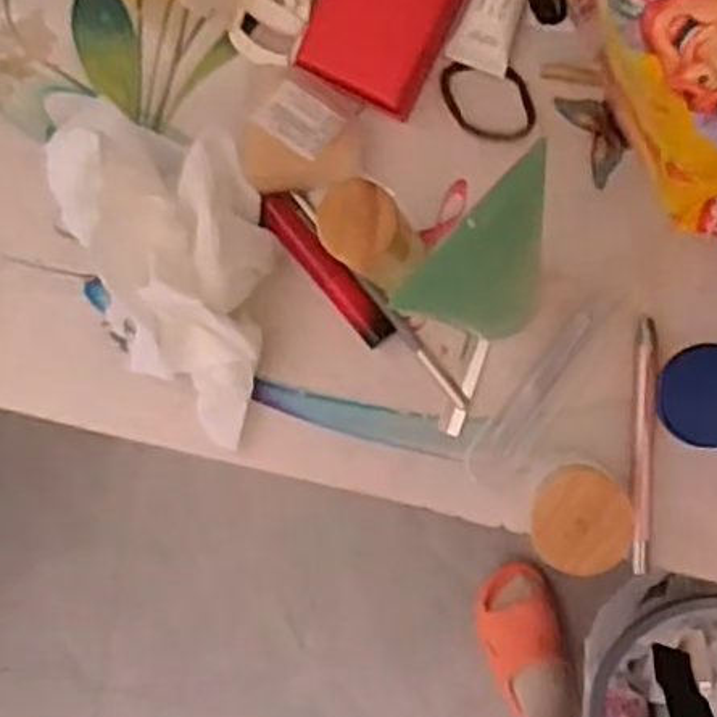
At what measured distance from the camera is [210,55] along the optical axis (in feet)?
1.883

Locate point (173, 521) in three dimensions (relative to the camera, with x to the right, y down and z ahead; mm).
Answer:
(-243, 220, 1364)

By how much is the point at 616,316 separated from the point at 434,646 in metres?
0.831

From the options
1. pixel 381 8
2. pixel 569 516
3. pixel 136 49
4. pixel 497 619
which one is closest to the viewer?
pixel 569 516

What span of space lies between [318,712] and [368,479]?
2.852ft

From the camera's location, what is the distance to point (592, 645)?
3.382ft

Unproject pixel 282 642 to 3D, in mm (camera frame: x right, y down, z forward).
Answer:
(-98, 376, 1320)

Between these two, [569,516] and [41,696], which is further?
[41,696]

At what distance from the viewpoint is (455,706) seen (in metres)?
1.284

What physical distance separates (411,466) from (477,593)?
0.798 m

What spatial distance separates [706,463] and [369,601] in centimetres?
82.7

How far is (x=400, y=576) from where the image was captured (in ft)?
4.175

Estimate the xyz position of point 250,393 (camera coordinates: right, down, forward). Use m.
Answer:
(-0.056, 0.020, 0.546)

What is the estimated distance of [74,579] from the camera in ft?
4.472

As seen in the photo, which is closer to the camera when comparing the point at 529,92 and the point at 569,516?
the point at 569,516

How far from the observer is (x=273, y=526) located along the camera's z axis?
1.340 metres

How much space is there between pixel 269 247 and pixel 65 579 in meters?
0.951

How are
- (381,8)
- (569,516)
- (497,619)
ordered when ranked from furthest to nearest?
(497,619), (381,8), (569,516)

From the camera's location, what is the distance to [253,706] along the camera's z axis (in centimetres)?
133.7

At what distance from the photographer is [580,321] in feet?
1.745

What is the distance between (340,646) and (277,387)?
0.802 meters

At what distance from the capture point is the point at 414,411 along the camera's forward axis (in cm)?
54.5
